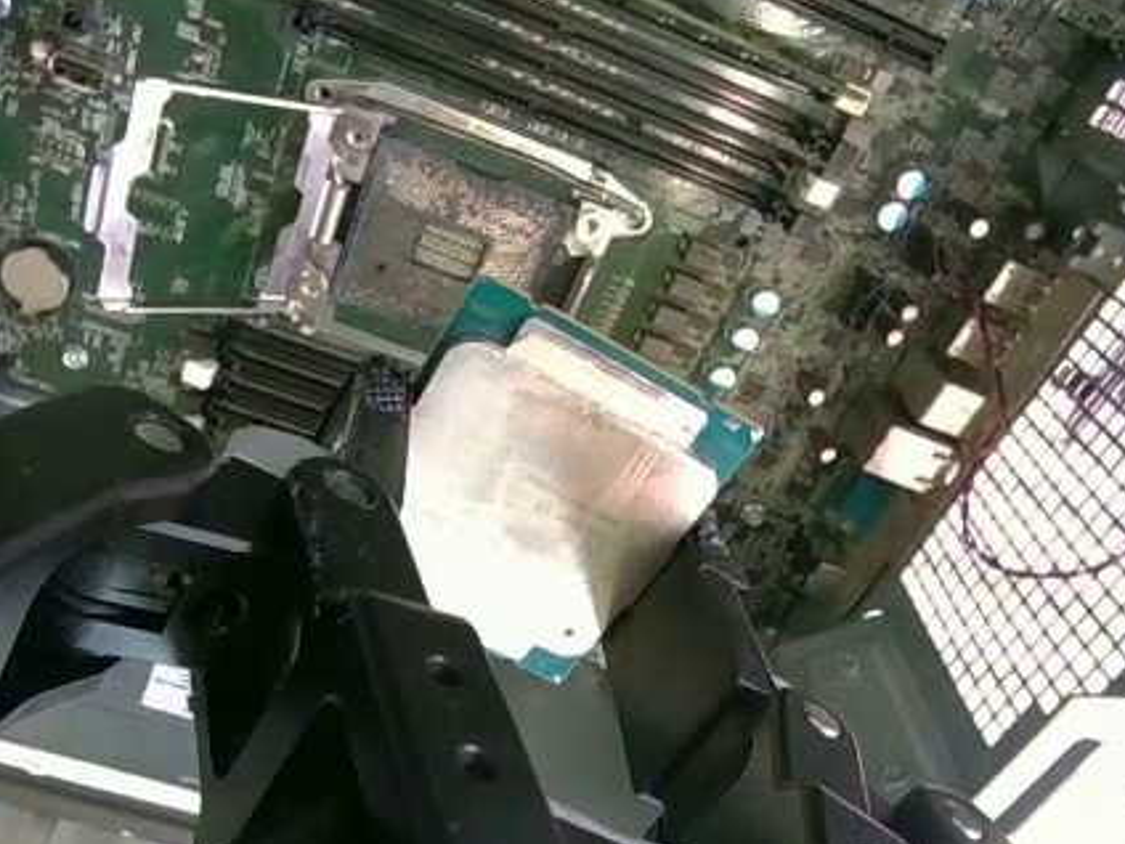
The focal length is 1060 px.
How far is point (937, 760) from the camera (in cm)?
27.7
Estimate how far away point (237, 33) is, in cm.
27.7
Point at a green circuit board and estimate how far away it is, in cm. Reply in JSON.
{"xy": [757, 78], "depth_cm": 27.7}
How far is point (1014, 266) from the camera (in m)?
0.29
